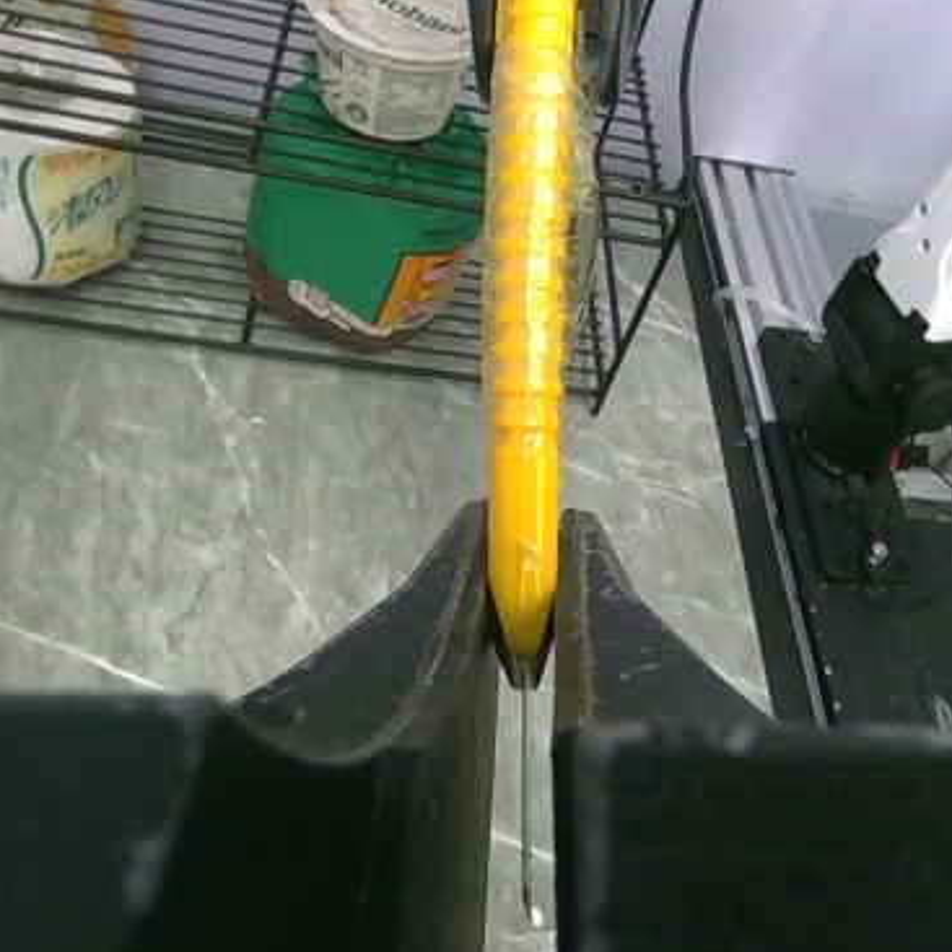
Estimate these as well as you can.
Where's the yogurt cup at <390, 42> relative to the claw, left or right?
For the yogurt cup at <390, 42>, it's left.
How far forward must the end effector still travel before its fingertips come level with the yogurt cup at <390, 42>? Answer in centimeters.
About 35.5 cm.
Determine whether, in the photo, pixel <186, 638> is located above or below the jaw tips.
In the photo, pixel <186, 638> is below the jaw tips.
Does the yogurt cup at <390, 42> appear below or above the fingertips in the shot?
In the shot, the yogurt cup at <390, 42> is above the fingertips.
